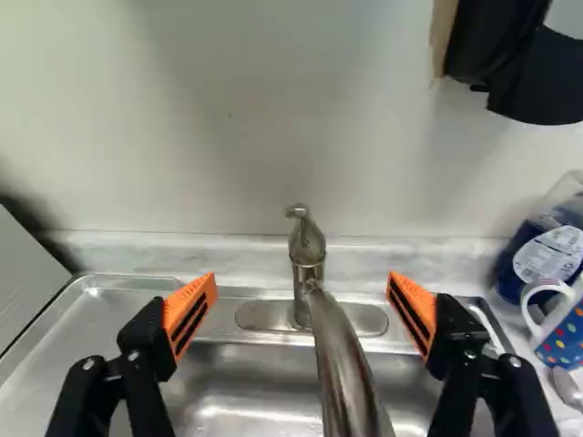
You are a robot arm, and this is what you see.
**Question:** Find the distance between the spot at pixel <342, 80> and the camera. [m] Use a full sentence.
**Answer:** Seen from the camera, the spot at pixel <342, 80> lies at a depth of 0.247 m.

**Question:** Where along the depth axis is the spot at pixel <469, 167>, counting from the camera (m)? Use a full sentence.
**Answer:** In this image, the depth of the spot at pixel <469, 167> is roughly 0.301 m.

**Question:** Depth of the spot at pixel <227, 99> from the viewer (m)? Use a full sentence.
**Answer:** Seen from the camera, the spot at pixel <227, 99> lies at a depth of 0.267 m.

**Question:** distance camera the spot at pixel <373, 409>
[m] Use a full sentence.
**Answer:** In this image, the depth of the spot at pixel <373, 409> is roughly 0.127 m.

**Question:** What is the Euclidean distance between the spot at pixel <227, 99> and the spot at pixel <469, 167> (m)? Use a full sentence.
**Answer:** The Euclidean distance from the spot at pixel <227, 99> to the spot at pixel <469, 167> measures 0.336 m.

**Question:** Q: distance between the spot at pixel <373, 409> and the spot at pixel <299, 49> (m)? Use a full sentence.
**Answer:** Going straight from the spot at pixel <373, 409> to the spot at pixel <299, 49> covers 0.320 m.

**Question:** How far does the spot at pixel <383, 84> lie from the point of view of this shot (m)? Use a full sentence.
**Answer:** The spot at pixel <383, 84> sits 0.246 m from the camera.

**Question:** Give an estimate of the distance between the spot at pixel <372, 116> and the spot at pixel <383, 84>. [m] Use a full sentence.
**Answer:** Between the spot at pixel <372, 116> and the spot at pixel <383, 84>, the distance is 0.035 m.

